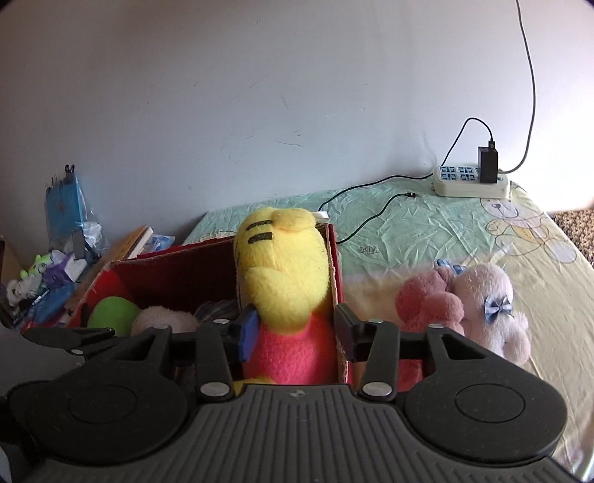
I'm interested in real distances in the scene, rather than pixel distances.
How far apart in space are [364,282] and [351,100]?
0.390 metres

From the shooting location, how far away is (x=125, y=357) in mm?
65

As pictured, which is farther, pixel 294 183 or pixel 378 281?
pixel 294 183

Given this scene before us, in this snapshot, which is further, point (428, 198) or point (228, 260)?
point (428, 198)

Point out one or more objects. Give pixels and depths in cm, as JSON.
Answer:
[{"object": "pink shirt", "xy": [291, 356], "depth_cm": 15.0}, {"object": "pink plush", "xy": [431, 301], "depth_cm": 22.4}, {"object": "red cardboard box", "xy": [175, 260], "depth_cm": 30.2}, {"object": "blue bow", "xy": [490, 305], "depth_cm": 22.0}]

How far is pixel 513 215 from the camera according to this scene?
1.305 feet

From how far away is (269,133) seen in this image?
59.1 centimetres

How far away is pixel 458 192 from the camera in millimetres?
486

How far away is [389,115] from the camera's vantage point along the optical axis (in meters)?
0.539

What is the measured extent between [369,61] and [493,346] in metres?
0.549

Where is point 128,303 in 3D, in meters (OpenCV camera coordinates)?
(-0.194, 0.072, 0.268)

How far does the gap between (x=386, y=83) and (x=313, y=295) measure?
52.3 centimetres

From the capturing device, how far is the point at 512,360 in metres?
0.189

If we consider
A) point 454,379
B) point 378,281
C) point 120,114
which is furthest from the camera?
point 120,114

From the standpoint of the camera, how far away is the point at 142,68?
50.6 centimetres

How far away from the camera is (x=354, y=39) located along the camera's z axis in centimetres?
45.3

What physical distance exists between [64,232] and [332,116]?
35.88 inches

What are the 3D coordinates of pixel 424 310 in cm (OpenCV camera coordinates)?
(11.4, 6.2, 22.7)
